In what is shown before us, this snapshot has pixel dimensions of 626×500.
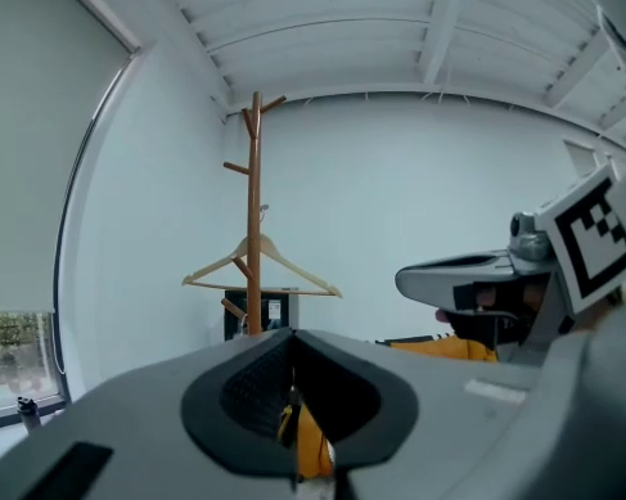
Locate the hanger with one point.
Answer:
[261, 269]

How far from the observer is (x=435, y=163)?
1374 mm

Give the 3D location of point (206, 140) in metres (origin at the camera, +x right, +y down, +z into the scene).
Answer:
(-0.865, -0.904, 1.300)

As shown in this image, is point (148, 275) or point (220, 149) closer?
point (148, 275)

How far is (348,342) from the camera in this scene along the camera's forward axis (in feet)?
0.32

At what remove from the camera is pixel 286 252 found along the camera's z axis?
143.5cm

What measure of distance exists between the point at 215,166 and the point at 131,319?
4.382 ft

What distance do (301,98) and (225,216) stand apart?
130.0cm

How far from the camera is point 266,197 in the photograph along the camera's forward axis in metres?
1.50

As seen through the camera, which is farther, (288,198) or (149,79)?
(288,198)

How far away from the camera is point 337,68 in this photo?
1.34 metres

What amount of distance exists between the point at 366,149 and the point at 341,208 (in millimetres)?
557

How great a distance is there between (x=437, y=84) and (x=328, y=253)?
1.81 m

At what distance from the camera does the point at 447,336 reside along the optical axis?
1.19 m

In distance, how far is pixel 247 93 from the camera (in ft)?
4.87

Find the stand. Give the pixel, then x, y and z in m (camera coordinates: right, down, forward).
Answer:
(253, 207), at (-0.147, -0.106, 0.460)

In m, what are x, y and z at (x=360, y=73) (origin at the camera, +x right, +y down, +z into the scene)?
(0.484, -1.571, 1.355)

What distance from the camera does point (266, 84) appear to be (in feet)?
4.78
